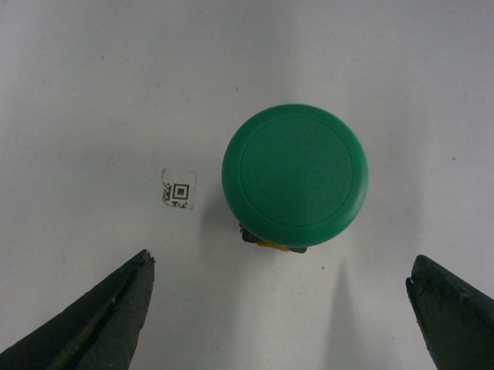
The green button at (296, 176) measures 41 mm across.
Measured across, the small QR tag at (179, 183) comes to 16 mm.
